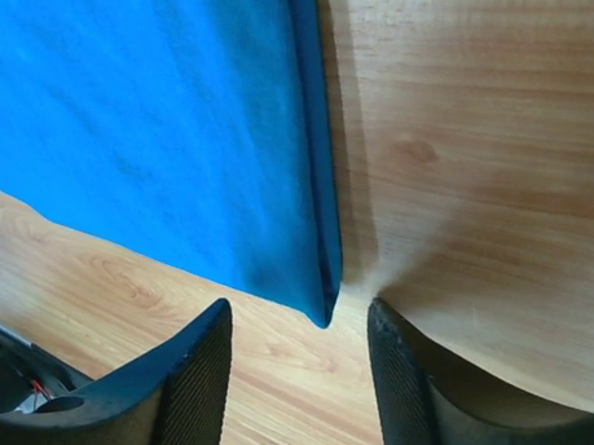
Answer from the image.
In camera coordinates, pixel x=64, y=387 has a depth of 45.8 centimeters.
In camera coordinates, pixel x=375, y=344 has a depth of 14.1 centimeters.
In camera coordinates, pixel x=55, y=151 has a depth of 19.0 centimeters.
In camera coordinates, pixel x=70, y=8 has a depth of 13.3 centimeters.
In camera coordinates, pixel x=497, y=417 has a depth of 6.4 centimeters.
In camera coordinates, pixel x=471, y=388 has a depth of 8.2 centimeters.
